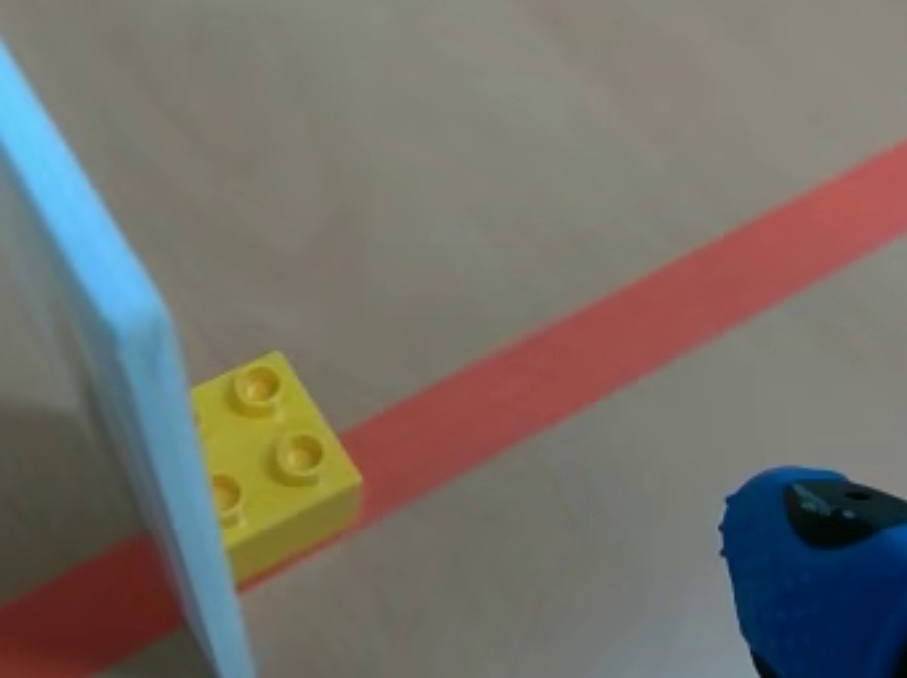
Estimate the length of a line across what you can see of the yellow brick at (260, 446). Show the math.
Physical span ≈ 3.7 cm
Endpoints: (227, 372), (307, 549)
Span in pixels = √((307 − 227)² + (549 − 372)²) = 194 px
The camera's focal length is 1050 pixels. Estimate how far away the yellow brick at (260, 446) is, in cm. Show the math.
Distance = focal length × physical span / span in pixels = 1050 × 3.7 / 194 = 20.0 cm
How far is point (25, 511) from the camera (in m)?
0.213
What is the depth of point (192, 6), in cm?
27.1
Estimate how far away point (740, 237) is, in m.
0.239
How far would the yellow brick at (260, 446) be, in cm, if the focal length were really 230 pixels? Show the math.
Distance = focal length × physical span / span in pixels = 230 × 3.7 / 194 = 4.4 cm
